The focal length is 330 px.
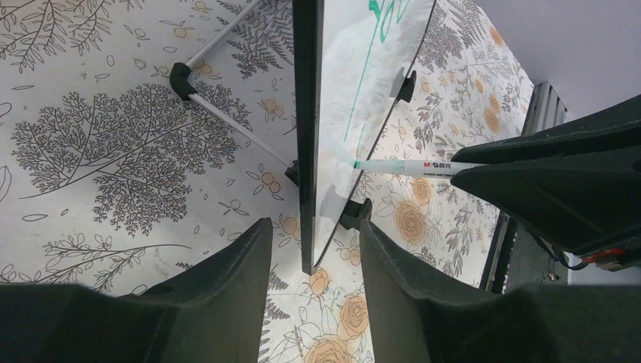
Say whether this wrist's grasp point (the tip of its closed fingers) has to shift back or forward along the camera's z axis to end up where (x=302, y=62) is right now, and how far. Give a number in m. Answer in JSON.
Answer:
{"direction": "back", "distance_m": 0.065}

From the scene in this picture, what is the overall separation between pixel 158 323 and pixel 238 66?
231 millimetres

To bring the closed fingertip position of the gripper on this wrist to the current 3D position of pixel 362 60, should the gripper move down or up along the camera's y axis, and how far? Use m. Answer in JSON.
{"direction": "up", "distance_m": 0.067}

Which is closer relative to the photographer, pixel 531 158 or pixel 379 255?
pixel 379 255

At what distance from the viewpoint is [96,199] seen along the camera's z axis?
170 millimetres

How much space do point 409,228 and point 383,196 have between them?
40mm

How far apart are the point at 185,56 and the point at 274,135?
0.266 feet

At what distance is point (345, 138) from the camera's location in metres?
0.15

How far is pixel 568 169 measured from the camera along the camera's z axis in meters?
0.15

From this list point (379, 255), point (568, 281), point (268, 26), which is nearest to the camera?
point (379, 255)

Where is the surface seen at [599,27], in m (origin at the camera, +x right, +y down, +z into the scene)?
(0.485, -0.275, 0.562)

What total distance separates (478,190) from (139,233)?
0.19 metres

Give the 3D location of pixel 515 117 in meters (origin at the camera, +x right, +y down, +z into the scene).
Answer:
(0.308, -0.108, 0.514)

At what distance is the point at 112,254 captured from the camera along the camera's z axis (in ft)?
0.55

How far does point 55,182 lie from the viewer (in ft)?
0.53

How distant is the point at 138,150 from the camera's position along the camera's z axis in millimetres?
189

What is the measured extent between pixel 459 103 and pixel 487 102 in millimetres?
83

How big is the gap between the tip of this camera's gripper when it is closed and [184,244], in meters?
0.09

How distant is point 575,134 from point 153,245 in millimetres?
231

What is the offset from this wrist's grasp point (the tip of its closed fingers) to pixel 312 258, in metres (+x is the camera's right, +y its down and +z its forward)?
(-0.003, 0.020, 0.024)

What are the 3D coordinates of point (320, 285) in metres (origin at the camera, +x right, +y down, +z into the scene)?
(-0.001, 0.071, 0.229)

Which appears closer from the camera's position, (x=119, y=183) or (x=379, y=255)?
(x=379, y=255)

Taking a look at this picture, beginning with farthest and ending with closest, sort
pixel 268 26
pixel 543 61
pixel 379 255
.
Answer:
pixel 543 61 > pixel 268 26 > pixel 379 255

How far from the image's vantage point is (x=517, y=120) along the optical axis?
515mm

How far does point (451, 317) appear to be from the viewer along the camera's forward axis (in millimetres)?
48

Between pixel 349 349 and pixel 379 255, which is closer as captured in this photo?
pixel 379 255

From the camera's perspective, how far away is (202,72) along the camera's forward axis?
227 mm
